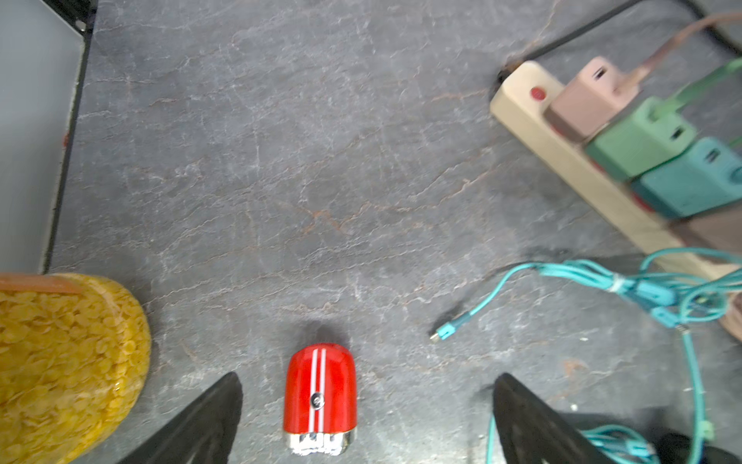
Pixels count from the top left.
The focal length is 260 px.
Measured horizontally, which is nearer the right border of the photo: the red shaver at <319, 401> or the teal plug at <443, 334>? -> The teal plug
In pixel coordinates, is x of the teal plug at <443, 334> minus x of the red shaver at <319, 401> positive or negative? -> Positive
